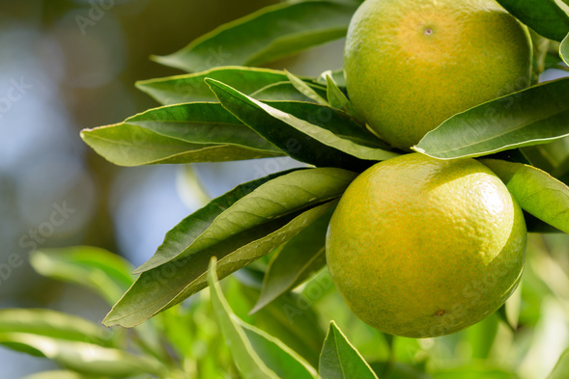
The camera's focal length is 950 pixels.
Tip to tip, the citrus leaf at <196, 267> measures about 8.2 cm.
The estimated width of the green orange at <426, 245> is 6.2 cm.
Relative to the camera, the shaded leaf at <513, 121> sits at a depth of 31.6 cm.
